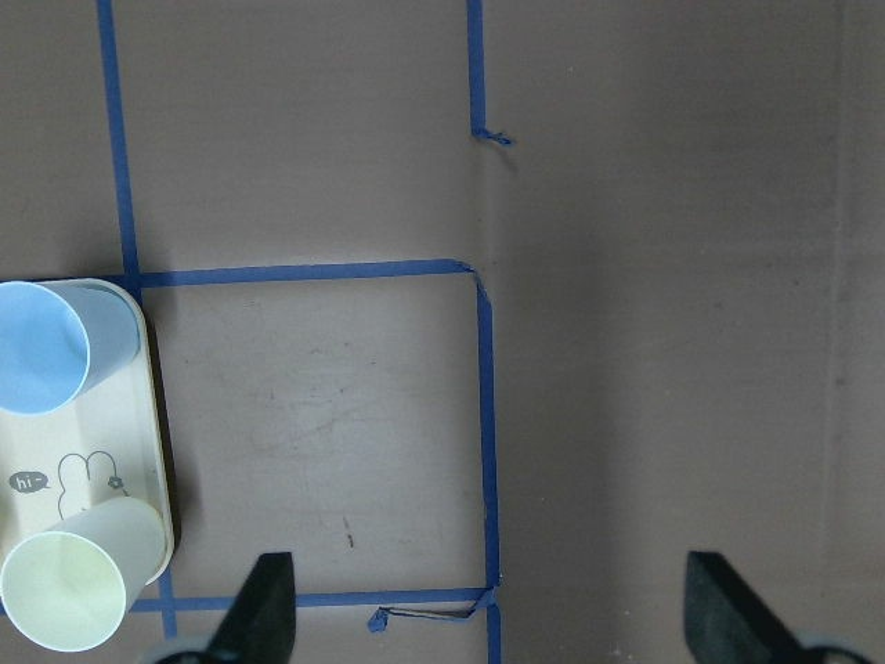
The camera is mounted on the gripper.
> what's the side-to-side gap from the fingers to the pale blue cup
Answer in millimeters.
Left: 275 mm.
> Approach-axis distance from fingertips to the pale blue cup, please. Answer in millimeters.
286 mm.
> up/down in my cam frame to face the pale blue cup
Up.
